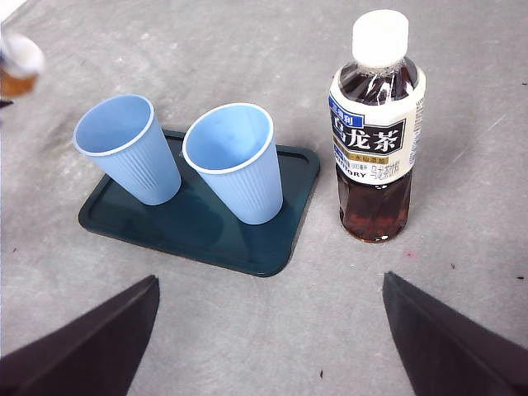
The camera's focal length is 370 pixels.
After an up-down flip of the picture, where would the dark tea bottle at 378,90 sit relative to the blue cup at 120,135: right or left?

right

Subtracting the camera distance of the blue cup from that of the white cap at 380,32, is the result positive or negative?

negative

If the dark tea bottle at 378,90 were moved to the other side of the blue cup, which way would it travel in the picture, left or right?

left

Would the blue cup lead if the dark tea bottle at 378,90 and the blue cup got reeled in toward the camera together?

no

To push the white cap at 380,32 off the nearer of the photo's left and right edges, which side of it do I poke, left or right?

left

